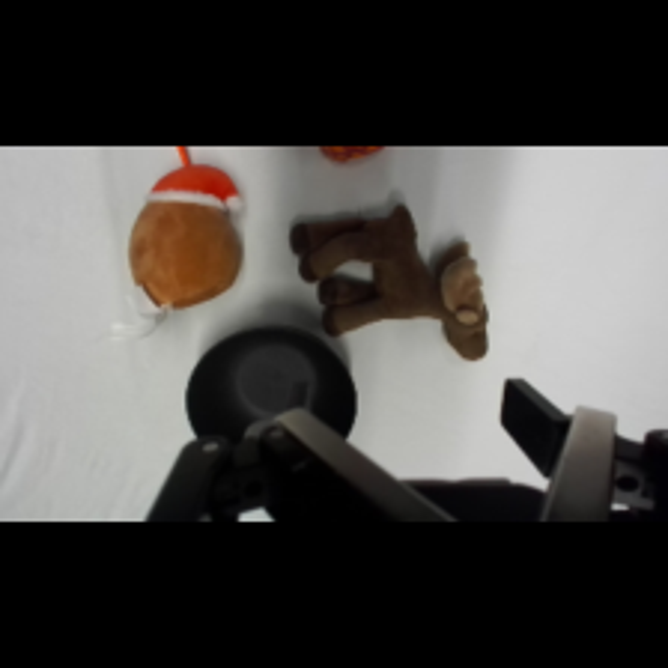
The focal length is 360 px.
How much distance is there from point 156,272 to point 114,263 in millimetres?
103

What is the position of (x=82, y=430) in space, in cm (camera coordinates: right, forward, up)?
(-30.2, 43.0, -11.0)

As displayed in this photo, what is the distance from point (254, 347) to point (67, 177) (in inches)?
9.51

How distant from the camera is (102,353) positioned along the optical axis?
15.83 inches

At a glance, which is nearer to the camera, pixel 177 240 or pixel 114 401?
pixel 177 240

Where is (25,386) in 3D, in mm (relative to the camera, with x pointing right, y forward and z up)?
(-349, 407, -54)

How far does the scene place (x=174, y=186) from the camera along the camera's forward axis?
1.029 ft

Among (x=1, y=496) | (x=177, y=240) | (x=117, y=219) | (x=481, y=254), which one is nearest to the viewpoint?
(x=177, y=240)

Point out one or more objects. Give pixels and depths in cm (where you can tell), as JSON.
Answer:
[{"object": "brown plush toy", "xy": [395, 284], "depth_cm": 35.8}, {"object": "red ball", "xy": [350, 150]}, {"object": "black bowl", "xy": [272, 380], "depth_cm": 42.5}]

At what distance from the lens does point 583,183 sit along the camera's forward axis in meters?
0.386

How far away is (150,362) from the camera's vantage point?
41.0 cm

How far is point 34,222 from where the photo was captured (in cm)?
35.4

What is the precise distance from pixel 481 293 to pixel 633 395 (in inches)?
11.94

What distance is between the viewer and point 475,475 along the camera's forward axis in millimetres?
504

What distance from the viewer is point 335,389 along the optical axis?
40.9 centimetres

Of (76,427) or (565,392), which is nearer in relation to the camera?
(76,427)

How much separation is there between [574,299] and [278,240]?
1.153 ft

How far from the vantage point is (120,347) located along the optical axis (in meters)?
0.402
